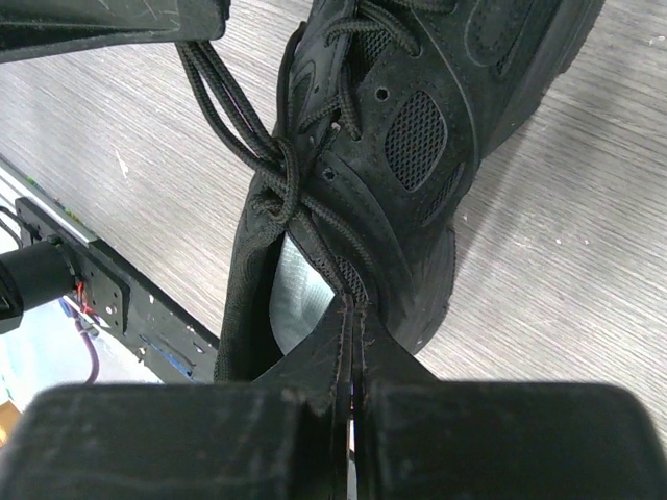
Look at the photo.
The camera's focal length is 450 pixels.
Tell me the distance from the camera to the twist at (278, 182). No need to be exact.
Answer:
about 0.14 metres
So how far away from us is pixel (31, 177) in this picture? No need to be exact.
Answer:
about 0.52 metres
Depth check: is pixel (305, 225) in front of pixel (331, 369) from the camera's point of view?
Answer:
no
